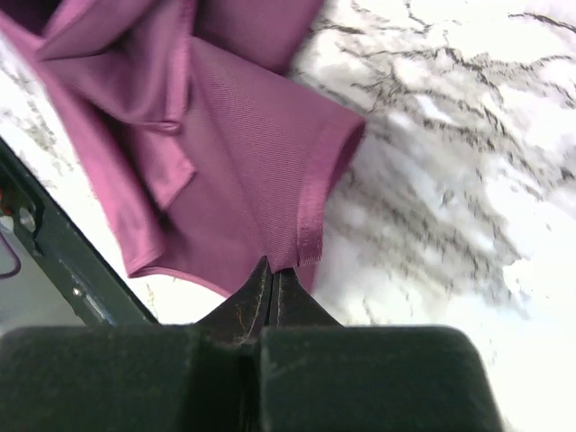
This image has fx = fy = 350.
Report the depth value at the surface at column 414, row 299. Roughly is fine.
18 centimetres
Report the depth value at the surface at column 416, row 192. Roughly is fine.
16 centimetres
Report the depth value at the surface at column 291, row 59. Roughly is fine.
17 centimetres
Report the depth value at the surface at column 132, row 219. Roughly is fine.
24 centimetres
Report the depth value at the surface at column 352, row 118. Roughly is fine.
14 centimetres
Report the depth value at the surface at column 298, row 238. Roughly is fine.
13 centimetres
